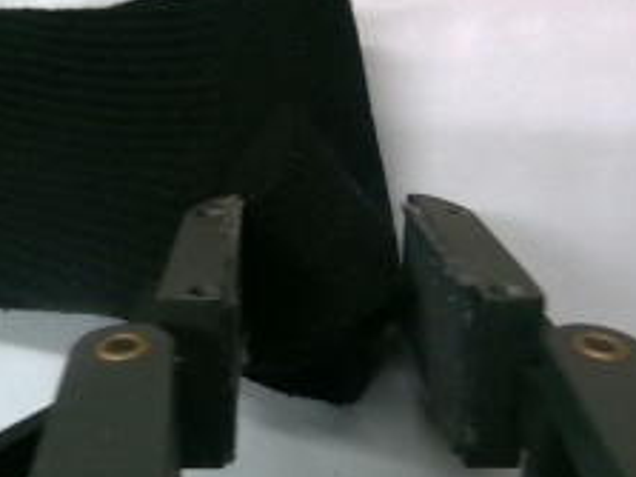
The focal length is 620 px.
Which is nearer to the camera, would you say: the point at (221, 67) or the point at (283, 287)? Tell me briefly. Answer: It looks like the point at (283, 287) is nearer.
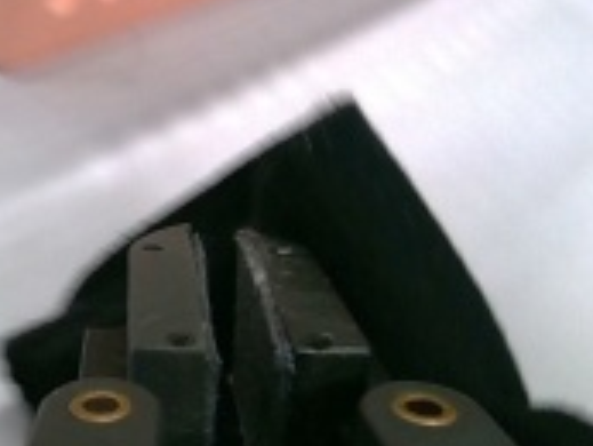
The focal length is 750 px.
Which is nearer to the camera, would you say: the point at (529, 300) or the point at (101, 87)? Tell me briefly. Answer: It looks like the point at (101, 87) is nearer.
